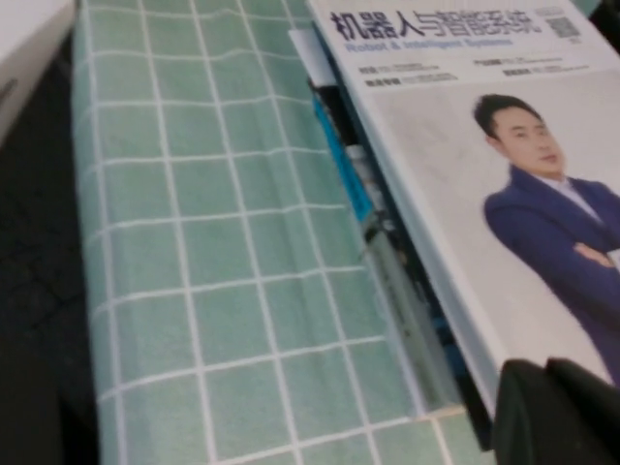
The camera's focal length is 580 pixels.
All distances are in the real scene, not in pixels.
From the point at [569, 393] to the point at [559, 444] it is 0.7 in.
From the point at [565, 386] to the point at [566, 405] it is 0.3 in.
The distance from the camera to the point at [569, 393] is 3.8 in.
The distance between the lens and the point at [565, 386] is 3.9 in.
